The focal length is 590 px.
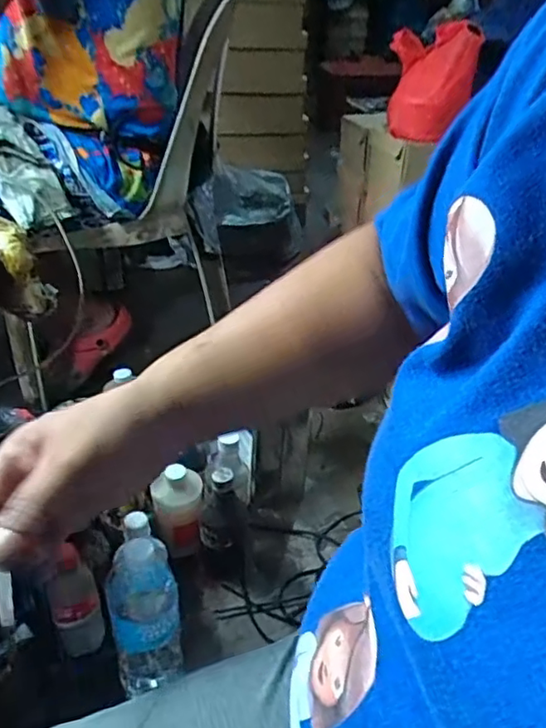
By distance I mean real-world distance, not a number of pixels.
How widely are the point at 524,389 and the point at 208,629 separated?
2.417ft

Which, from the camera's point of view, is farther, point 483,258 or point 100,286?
point 100,286

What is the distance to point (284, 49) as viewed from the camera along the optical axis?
1709 mm

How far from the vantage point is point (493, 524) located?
15.4 centimetres

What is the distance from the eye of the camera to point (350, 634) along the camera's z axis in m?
0.222

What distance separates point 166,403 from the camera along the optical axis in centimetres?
33.2

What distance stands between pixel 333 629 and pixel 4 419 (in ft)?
1.836

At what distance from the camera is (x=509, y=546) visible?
5.86 inches

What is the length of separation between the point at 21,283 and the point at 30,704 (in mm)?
519

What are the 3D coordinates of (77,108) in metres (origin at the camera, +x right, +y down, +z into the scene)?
(-0.301, -0.394, 0.900)

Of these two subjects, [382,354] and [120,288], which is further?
[120,288]

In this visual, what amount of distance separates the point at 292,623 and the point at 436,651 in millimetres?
731

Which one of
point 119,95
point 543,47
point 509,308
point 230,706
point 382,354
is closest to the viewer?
point 509,308

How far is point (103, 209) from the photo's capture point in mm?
948

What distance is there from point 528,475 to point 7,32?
101.1 centimetres

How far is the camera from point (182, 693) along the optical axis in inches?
12.77

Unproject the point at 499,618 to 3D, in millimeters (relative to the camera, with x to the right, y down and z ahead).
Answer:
(55, 62, 143)

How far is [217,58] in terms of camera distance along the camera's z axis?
0.953 m

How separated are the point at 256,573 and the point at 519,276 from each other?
77.1cm

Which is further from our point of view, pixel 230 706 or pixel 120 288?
pixel 120 288

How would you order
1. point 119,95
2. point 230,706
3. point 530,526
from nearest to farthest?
point 530,526 < point 230,706 < point 119,95

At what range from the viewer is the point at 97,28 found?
2.784ft

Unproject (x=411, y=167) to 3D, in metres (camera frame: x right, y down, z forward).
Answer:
(0.248, -0.350, 1.043)
